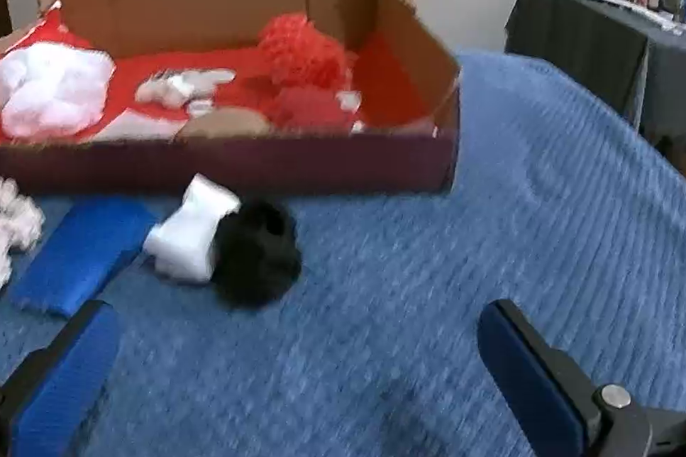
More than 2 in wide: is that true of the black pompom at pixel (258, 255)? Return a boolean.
false
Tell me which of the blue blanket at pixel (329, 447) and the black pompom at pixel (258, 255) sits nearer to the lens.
the blue blanket
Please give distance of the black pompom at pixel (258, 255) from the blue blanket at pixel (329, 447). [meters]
about 0.074 m
